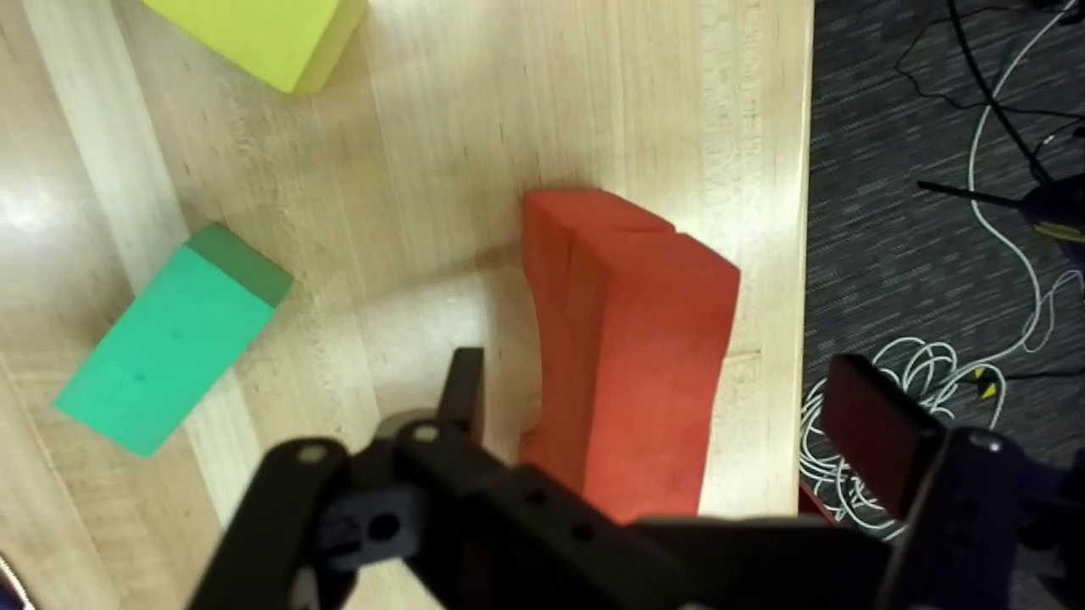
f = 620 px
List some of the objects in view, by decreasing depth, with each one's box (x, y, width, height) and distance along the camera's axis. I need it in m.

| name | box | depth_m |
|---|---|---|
| green block | [55, 225, 237, 232] | 0.207 |
| red block | [521, 191, 218, 331] | 0.161 |
| yellow block | [143, 0, 222, 94] | 0.156 |

